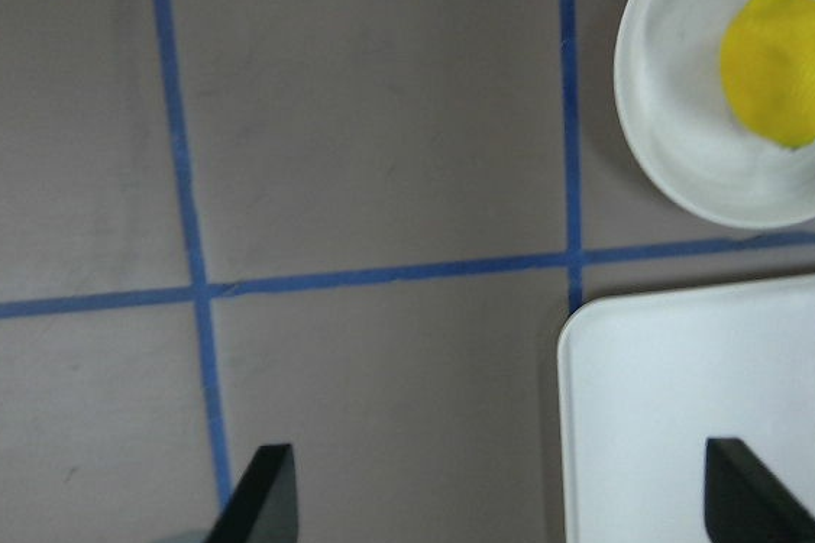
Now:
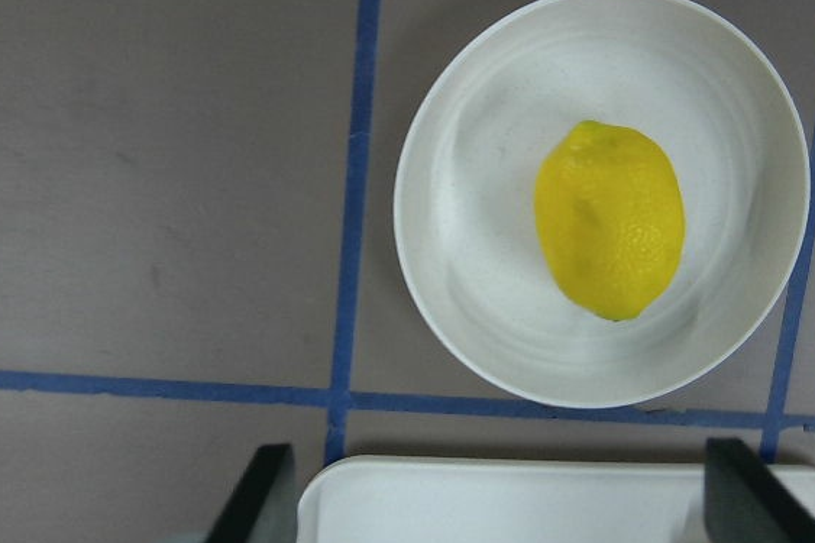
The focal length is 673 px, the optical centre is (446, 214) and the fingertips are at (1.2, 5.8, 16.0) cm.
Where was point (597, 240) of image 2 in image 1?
[789, 76]
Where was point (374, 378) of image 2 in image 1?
[600, 237]
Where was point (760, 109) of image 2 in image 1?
out of view
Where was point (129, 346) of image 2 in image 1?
[413, 238]
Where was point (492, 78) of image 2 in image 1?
out of view
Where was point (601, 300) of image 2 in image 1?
[791, 127]
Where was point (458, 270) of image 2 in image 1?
[657, 136]
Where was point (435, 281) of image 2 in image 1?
[644, 146]
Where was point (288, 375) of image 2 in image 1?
[534, 244]
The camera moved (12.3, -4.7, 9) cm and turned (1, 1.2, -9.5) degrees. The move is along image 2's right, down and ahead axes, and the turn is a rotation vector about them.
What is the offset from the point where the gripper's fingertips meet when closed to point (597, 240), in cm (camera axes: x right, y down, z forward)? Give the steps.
Same point in image 1: (789, 76)
Lens distortion: small
Corrected for the turn = (789, 76) rotated by (-1, -1.2, 9.5) degrees = (787, 146)
Parallax in x = 787 - 597 = 190 px
Pixels from centre = 787 - 446 = 341 px
Depth = (focal length * move right - pixels from centre * move ahead) / parallax = (673 * 12.3 - 341 * 9) / 190 = (8277.9 - 3069) / 190 = 5208.9 / 190 = 27.4 cm
Right of the camera = (x - centre x) * depth / focal length = (597 - 446) * 27.4 / 673 = 6.1 cm
Down from the camera = (y - centre y) * depth / focal length = (240 - 214) * 27.4 / 673 = 1.1 cm
Offset = (right, down, depth) - fingertips = (6.1, 1.1, 27.4) - (1.2, 5.8, 16.0) = (4.9, -4.7, 11.4) cm
Between the fingers? no
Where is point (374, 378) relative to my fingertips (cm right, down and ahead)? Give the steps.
Same point in image 1: (600, 237)
Lens distortion: small
Corrected for the turn = (600, 237) rotated by (-1, -1.2, 9.5) degrees = (579, 272)
Parallax in x = 579 - 374 = 205 px
Pixels from centre = 579 - 446 = 133 px
Depth = (focal length * move right - pixels from centre * move ahead) / parallax = (673 * 12.3 - 133 * 9) / 205 = (8277.9 - 1197) / 205 = 7080.9 / 205 = 34.5 cm
Right of the camera = (x - centre x) * depth / focal length = (374 - 446) * 34.5 / 673 = -3.7 cm
Down from the camera = (y - centre y) * depth / focal length = (378 - 214) * 34.5 / 673 = 8.4 cm
Offset = (right, down, depth) - fingertips = (-3.7, 8.4, 34.5) - (1.2, 5.8, 16.0) = (-4.9, 2.6, 18.5) cm
Between the fingers? no
